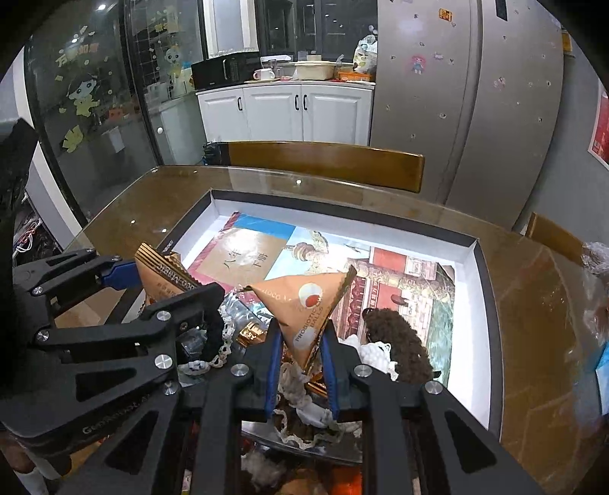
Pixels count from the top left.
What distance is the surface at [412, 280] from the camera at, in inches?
Roughly 7.9 in from the viewpoint.

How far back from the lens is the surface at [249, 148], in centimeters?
About 43.7 cm from the camera.

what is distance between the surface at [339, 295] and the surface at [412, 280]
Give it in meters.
~0.125 m

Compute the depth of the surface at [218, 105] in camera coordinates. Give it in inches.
Looks like 54.6 in.

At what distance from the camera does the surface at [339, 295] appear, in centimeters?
Its depth is about 11.1 cm.

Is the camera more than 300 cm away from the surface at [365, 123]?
No.

